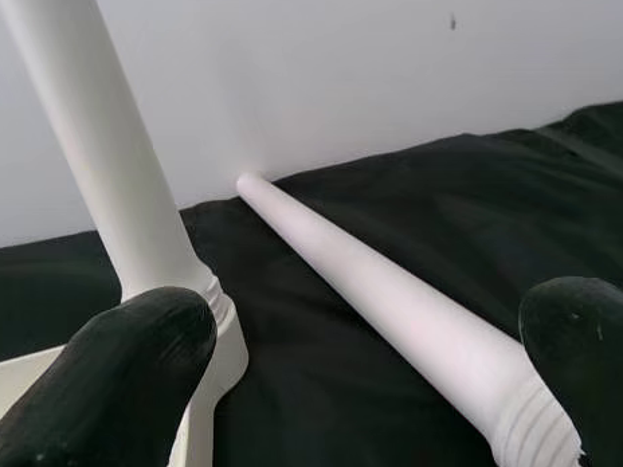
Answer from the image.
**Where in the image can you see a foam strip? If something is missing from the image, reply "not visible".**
not visible

